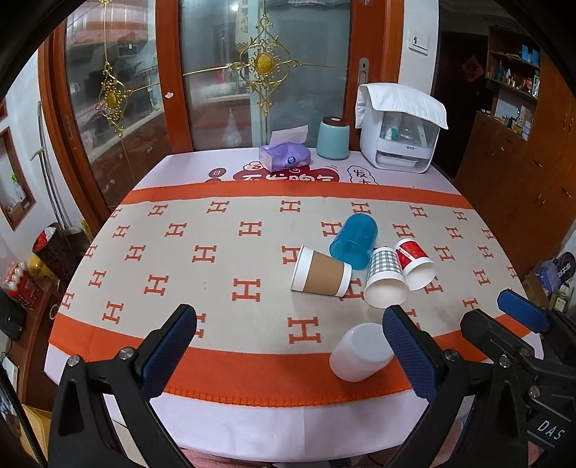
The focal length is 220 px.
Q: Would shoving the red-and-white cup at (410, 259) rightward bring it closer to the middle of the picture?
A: no
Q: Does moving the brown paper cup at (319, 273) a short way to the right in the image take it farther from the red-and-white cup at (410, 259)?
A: no
